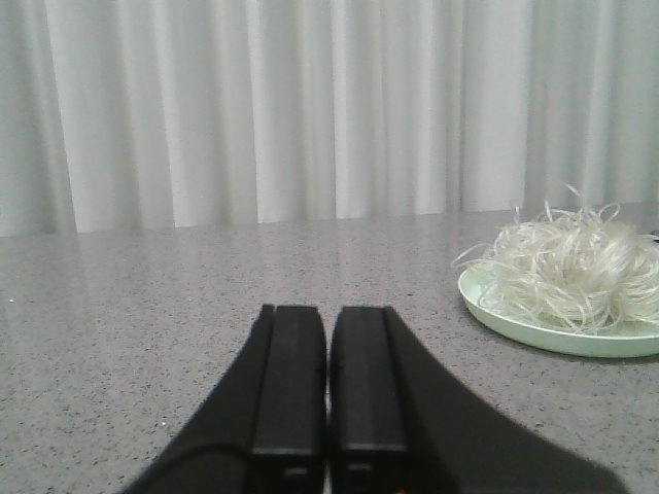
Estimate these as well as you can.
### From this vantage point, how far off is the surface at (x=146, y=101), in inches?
The depth is 30.2 in.

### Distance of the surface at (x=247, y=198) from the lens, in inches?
Maybe 31.9 in.

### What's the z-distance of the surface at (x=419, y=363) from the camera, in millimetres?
I'd estimate 89 mm.

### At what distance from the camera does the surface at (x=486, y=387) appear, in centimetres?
Its depth is about 32.2 cm.

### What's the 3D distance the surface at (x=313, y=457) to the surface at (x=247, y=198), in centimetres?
Just about 75.5 cm.

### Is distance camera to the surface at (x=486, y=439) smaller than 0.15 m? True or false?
true

